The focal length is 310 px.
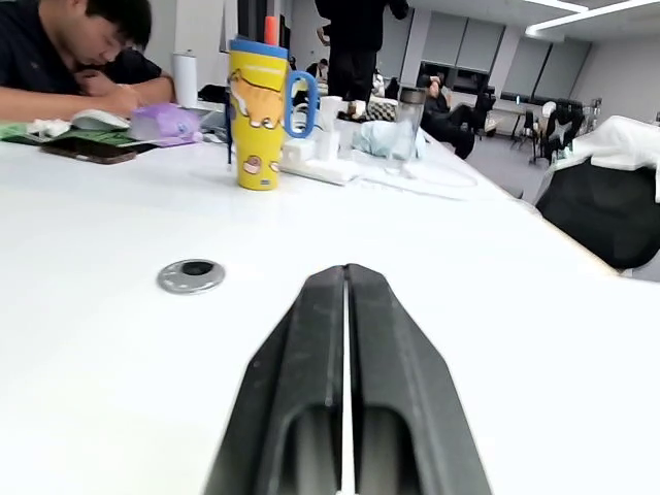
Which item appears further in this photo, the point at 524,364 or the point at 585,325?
the point at 585,325

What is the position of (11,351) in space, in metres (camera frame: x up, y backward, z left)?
(-0.057, -0.196, 0.206)

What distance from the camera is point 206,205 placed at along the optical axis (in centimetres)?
43.9

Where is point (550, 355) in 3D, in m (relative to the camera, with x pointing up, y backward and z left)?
(-0.081, -0.269, -0.184)

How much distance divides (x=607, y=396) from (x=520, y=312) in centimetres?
9.7

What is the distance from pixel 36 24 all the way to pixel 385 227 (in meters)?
1.07

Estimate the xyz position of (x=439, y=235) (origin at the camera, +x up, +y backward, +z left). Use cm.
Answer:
(3.7, -46.2, -15.4)

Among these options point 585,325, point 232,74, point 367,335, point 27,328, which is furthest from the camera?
point 232,74

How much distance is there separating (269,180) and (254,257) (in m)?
0.23

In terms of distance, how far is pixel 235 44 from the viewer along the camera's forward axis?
426 mm

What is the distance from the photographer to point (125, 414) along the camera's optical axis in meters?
0.17

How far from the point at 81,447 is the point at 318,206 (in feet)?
1.30

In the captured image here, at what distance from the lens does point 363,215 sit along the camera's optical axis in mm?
491

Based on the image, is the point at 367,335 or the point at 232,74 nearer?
the point at 367,335

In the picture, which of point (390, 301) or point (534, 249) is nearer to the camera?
point (390, 301)

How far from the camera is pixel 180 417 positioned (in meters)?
0.18

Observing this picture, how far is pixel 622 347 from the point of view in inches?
11.51

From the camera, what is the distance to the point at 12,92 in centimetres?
65.3

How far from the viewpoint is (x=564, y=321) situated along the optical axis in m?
0.32

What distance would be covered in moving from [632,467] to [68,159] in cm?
78.0

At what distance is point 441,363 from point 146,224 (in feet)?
1.30

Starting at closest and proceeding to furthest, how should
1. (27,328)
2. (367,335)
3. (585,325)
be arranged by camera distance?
(367,335) < (27,328) < (585,325)

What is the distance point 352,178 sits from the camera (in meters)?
0.64
